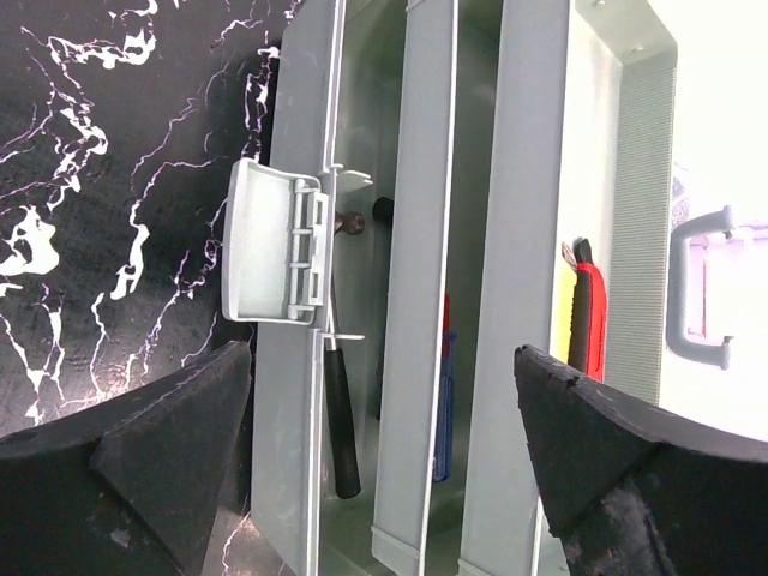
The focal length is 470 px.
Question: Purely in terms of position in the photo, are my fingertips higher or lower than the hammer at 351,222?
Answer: lower

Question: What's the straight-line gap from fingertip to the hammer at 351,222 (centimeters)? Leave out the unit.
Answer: 26.6

